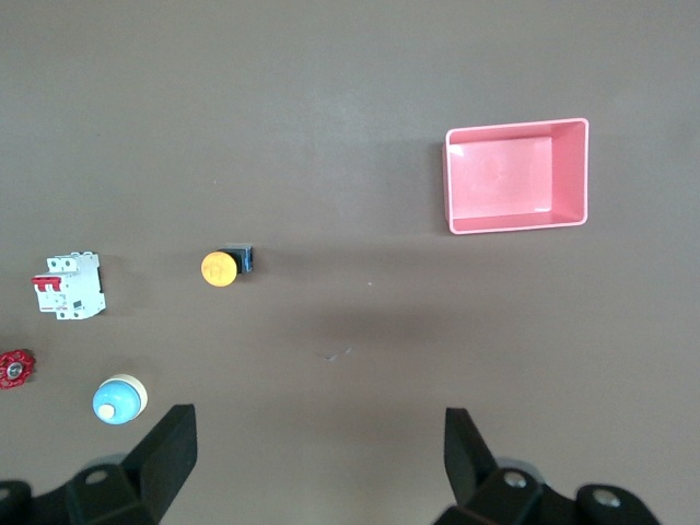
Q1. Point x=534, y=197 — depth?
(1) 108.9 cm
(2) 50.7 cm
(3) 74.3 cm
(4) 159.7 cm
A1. (2) 50.7 cm

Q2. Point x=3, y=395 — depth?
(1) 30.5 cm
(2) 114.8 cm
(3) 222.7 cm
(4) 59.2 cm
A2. (4) 59.2 cm

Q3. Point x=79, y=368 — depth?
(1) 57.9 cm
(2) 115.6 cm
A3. (1) 57.9 cm

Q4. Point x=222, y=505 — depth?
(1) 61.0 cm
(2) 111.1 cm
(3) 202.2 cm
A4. (1) 61.0 cm

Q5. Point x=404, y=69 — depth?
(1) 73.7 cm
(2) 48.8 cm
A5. (2) 48.8 cm

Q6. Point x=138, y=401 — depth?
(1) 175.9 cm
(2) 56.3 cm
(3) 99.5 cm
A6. (2) 56.3 cm

